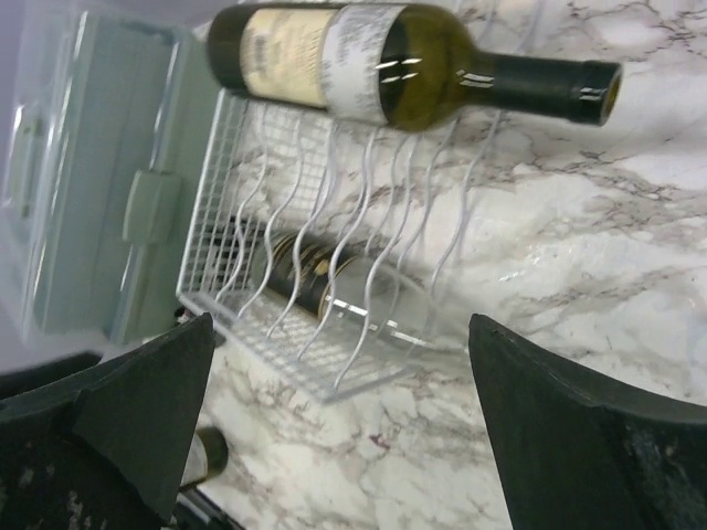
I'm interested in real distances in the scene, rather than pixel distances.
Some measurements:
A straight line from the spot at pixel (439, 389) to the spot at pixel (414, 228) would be sixteen centimetres long.
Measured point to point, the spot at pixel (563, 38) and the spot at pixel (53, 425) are forty-one centimetres apart.
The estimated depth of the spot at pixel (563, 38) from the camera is thirty-four centimetres.
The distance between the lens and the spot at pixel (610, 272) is thirty-two centimetres.
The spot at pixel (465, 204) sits thirty-nine centimetres from the camera.
